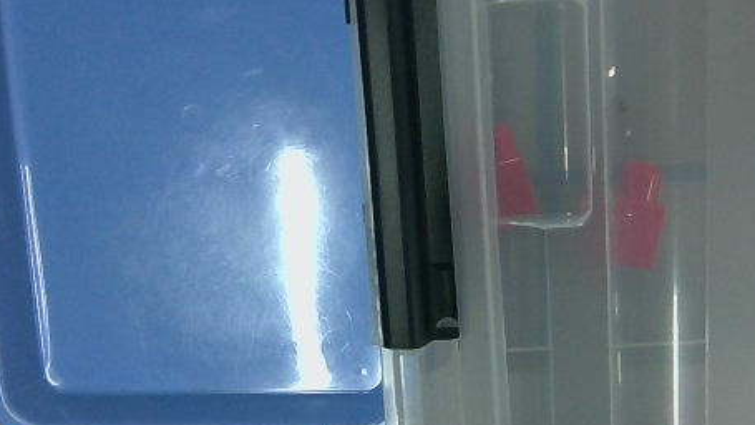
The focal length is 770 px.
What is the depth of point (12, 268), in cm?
45.5
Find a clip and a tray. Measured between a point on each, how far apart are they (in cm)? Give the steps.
Clip: pixel (404, 102), depth: about 27.1 cm
Tray: pixel (155, 185), depth: about 45.5 cm
Offset across the image: about 15.6 cm
Depth offset = 45.5 - 27.1 = 18.4 cm
Total distance = sqrt(offset across the image^2 + depth offset^2) = sqrt(15.6^2 + 18.4^2) = 24.1 cm
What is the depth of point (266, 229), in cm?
45.9
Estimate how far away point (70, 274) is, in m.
0.47
